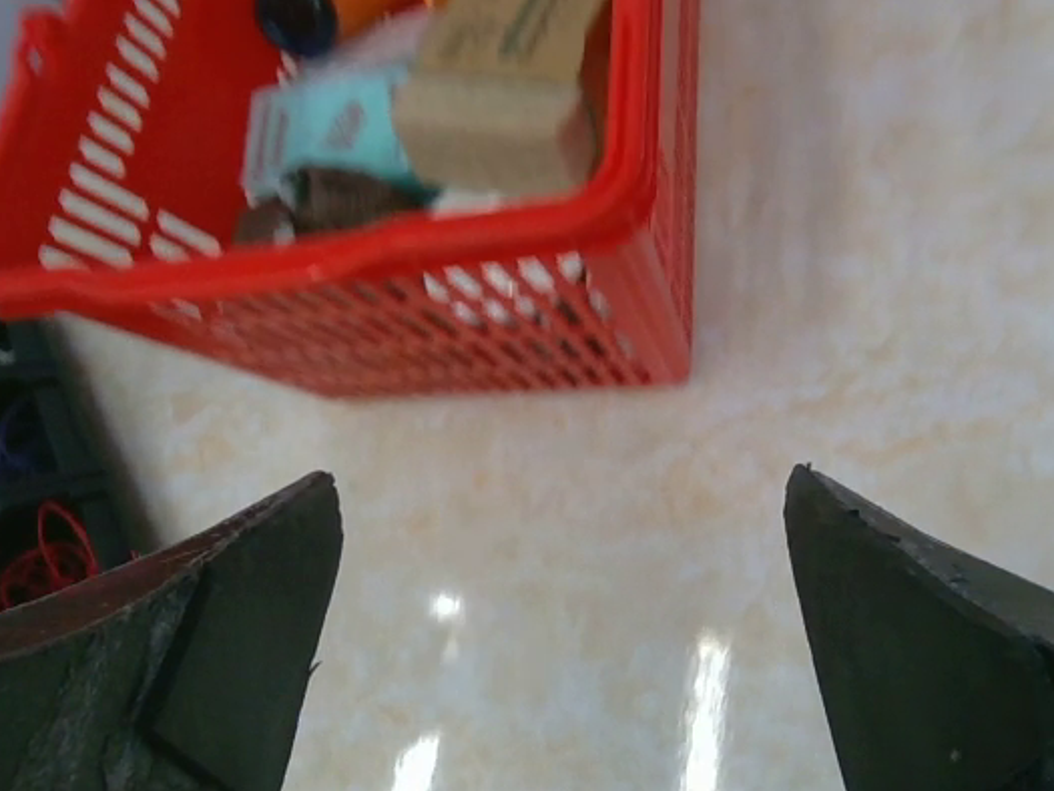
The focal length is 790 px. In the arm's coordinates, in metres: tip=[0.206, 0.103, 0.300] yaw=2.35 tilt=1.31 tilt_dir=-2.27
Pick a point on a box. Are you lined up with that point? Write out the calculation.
Box: at (500, 101)
Going straight down, the gripper lands at: (756, 640)
Offset right in the image ≈ -0.081 m
Offset up in the image ≈ 0.234 m
Image right, in the arm's axes = (cos(yaw), sin(yaw)) = (cos(2.35), sin(2.35)) = (-0.703, 0.711)
Image up, in the arm's axes = (-sin(yaw), cos(yaw)) = (-0.711, -0.703)
Move = offset right · image right + offset up · image up = -0.081 · (-0.703, 0.711) + 0.234 · (-0.711, -0.703) = (-0.109, -0.222) m
Goal = tip + move = (0.206, 0.103) + (-0.109, -0.222) = (0.097, -0.119) m
Length of the move = √((-0.109)² + (-0.222)²) = 0.247 m
Lined up (within 0.02 m)? 0.247 ≥ 0.02, so no
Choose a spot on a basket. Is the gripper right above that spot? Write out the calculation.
Basket: at (105, 201)
Going straight down, the gripper lands at: (756, 640)
Offset right in the image ≈ -0.288 m
Offset up in the image ≈ 0.204 m
Image right, in the arm's axes = (cos(yaw), sin(yaw)) = (cos(2.35), sin(2.35)) = (-0.703, 0.711)
Image up, in the arm's axes = (-sin(yaw), cos(yaw)) = (-0.711, -0.703)
Move = offset right · image right + offset up · image up = -0.288 · (-0.703, 0.711) + 0.204 · (-0.711, -0.703) = (0.057, -0.348) m
Goal = tip + move = (0.206, 0.103) + (0.057, -0.348) = (0.263, -0.245) m
Length of the move = √(0.057² + (-0.348)²) = 0.353 m
Lined up (within 0.02 m)? 0.353 ≥ 0.02, so no
